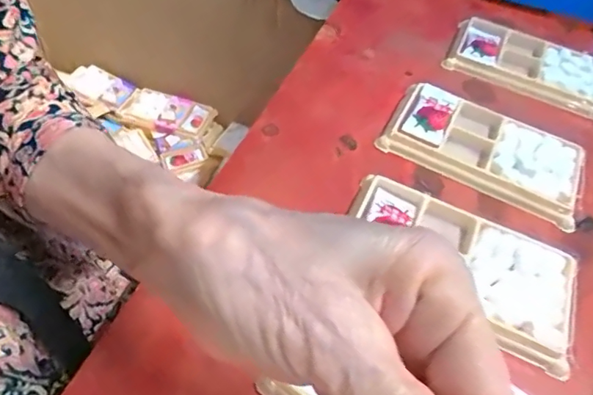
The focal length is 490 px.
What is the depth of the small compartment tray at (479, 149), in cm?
35.3
